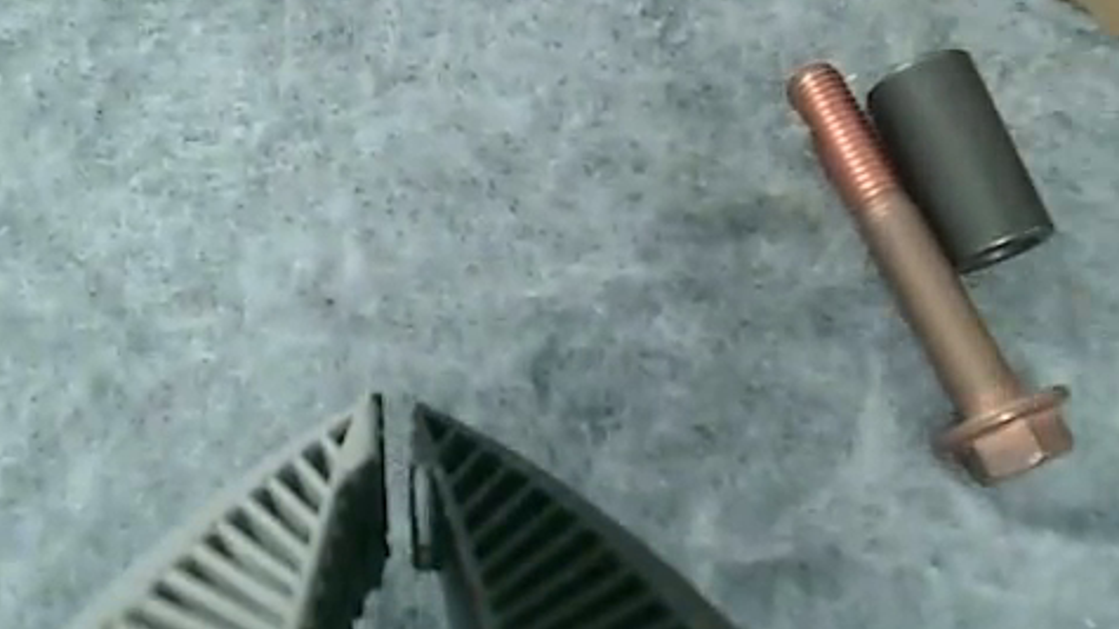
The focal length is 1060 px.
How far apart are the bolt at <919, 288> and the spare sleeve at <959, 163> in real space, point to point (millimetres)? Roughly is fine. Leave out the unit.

22

